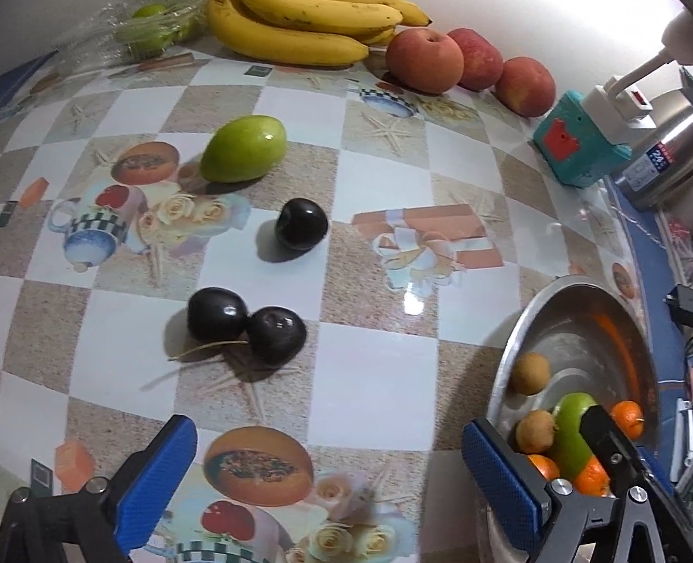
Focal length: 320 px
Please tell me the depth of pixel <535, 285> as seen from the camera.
roughly 205 mm
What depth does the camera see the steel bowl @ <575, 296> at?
roughly 182 mm
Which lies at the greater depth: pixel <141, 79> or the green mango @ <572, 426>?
pixel <141, 79>
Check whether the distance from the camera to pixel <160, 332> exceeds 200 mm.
no
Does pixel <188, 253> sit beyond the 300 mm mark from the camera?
no
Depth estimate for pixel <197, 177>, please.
roughly 180 mm
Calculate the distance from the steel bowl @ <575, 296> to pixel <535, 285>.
roughly 32 mm
